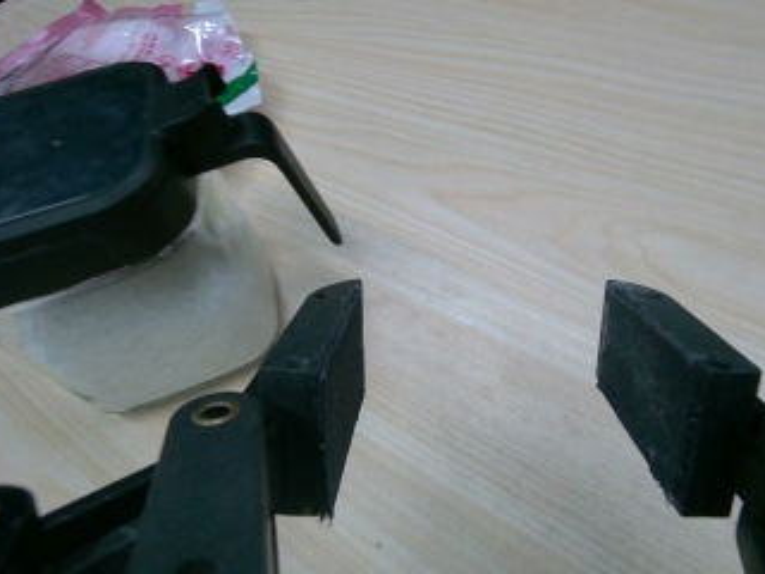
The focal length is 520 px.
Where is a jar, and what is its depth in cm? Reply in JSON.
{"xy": [99, 259], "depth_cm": 13.0}
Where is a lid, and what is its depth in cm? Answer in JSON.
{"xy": [68, 159], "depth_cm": 13.2}
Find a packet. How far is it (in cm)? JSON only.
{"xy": [180, 37], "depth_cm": 30.8}
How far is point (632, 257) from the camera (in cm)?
20.1
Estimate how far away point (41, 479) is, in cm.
17.6
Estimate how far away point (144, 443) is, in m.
0.180
